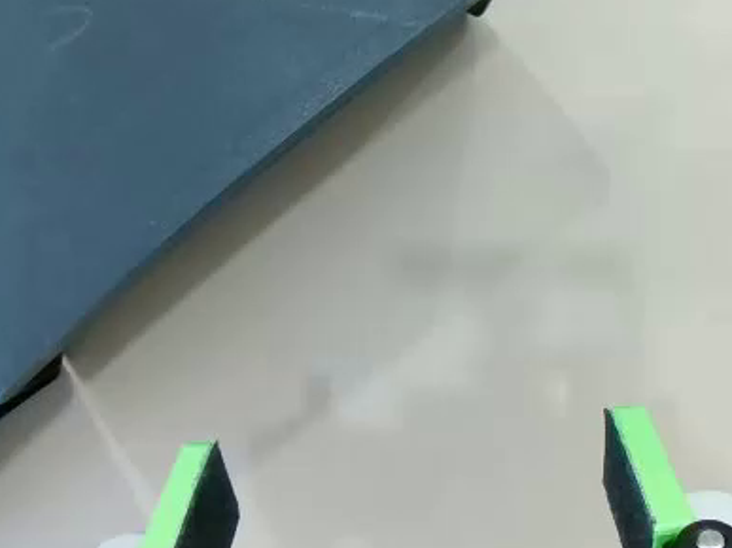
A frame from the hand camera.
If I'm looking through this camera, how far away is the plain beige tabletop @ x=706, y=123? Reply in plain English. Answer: The camera is separated from the plain beige tabletop @ x=706, y=123 by 9.0 in.
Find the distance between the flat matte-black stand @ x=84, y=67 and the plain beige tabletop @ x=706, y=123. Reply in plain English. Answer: From the flat matte-black stand @ x=84, y=67 to the plain beige tabletop @ x=706, y=123 it is 8.6 in.
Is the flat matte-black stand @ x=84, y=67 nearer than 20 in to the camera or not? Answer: yes
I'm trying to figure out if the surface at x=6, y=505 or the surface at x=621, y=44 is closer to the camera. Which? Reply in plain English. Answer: Between the surface at x=621, y=44 and the surface at x=6, y=505, the nearer to the camera turns out to be the surface at x=621, y=44.
